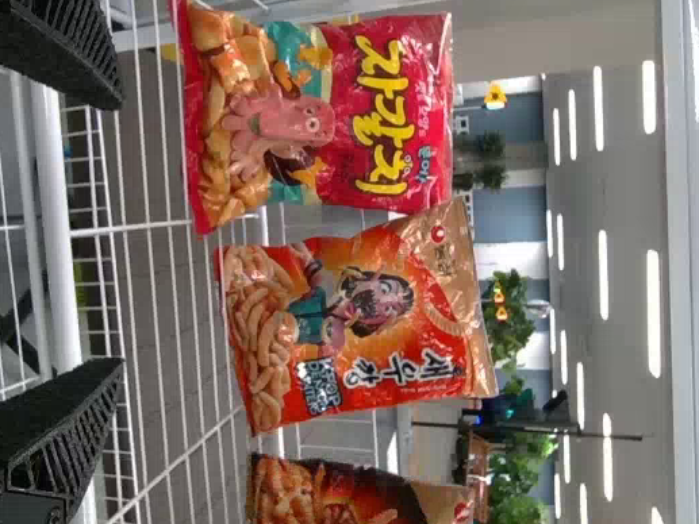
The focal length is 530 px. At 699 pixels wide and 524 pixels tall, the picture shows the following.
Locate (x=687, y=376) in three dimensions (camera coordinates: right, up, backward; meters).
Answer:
(0.265, -0.089, -0.427)

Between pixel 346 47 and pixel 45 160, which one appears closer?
pixel 45 160

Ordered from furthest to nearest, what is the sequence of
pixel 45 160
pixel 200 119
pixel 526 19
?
pixel 526 19 > pixel 200 119 > pixel 45 160

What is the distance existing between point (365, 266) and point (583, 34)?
140.3 cm

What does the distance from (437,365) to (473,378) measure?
35mm

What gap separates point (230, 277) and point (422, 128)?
0.195m

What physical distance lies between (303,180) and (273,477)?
0.822 feet

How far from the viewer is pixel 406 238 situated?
42.6 centimetres

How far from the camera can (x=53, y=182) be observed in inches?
9.78

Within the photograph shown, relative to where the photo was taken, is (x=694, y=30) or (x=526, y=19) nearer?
(x=694, y=30)

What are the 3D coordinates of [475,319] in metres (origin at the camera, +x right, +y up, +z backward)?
(0.102, -0.046, -0.439)

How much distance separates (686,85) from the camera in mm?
400

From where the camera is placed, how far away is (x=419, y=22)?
0.424 m

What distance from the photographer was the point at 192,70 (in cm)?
36.7

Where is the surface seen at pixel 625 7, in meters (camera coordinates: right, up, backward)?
(0.694, 0.642, -1.314)

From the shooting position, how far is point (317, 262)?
43.8 cm

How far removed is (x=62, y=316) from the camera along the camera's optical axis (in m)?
0.260

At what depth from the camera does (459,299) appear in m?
0.434

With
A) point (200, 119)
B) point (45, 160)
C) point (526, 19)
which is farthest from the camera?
point (526, 19)

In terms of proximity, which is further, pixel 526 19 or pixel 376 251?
pixel 526 19

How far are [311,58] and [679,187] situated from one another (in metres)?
0.298

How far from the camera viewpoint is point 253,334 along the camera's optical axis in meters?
0.428

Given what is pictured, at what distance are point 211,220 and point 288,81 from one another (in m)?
0.116
